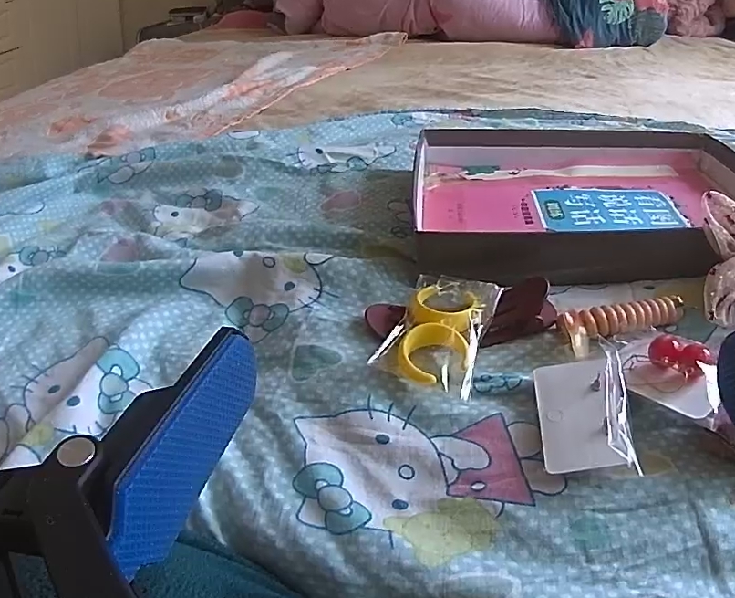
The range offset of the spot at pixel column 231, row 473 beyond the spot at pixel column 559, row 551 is 50mm.
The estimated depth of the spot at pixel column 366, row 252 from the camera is 400mm.
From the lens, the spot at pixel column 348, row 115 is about 709mm away.
